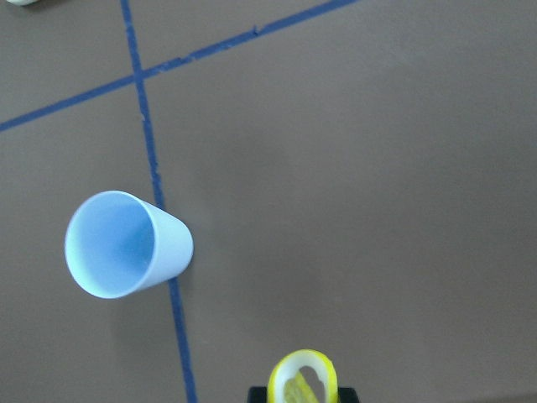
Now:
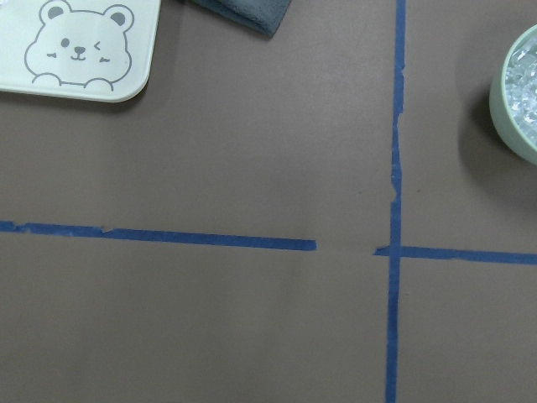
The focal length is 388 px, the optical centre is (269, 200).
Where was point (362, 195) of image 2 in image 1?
out of view
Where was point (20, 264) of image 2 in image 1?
[198, 85]
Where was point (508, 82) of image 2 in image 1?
out of view
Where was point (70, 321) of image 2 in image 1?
[257, 112]
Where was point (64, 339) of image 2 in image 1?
[257, 129]
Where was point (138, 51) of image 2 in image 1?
out of view
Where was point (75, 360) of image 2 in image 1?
[273, 142]
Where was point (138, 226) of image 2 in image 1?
[288, 13]
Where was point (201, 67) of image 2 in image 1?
out of view
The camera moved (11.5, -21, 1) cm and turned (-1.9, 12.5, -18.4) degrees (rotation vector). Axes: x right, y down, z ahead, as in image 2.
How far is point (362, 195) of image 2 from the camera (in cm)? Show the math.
In image 1: out of view, so can't triangulate
Estimated depth ≈ 36.1 cm
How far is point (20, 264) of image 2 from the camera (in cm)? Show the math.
In image 1: (198, 85)
Lens distortion: small
Corrected for the turn = (198, 85) rotated by (1.9, -12.5, 18.4) degrees = (152, 32)
Disparity in y = 32 − 264 = -232 px
Pixels from centre = 32 − 200 = -168 px
Depth = (focal length × move down − pixels from centre × move ahead) / disparity = (388 × (-21) − (-168) × 1) / (-232) = (-8148 − (-168)) / (-232) = -7980 / (-232) = 34.4 cm
